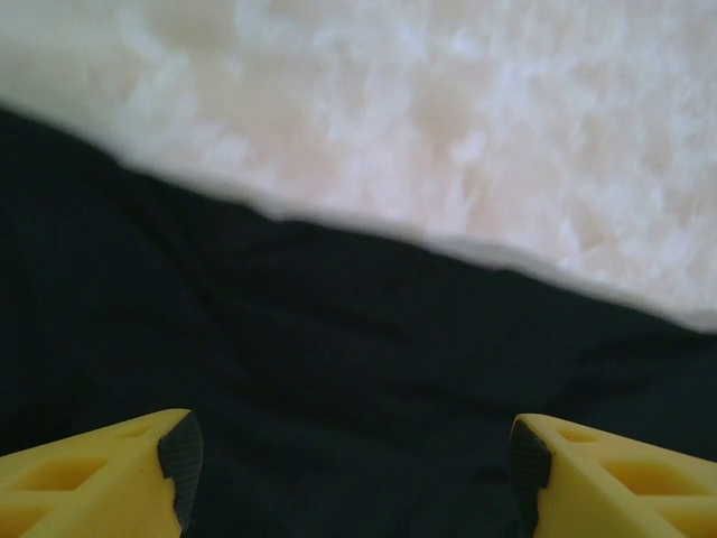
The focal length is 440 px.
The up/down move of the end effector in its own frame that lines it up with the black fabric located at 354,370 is 6.8 centimetres down.
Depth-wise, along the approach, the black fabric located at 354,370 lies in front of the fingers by 10.7 centimetres.
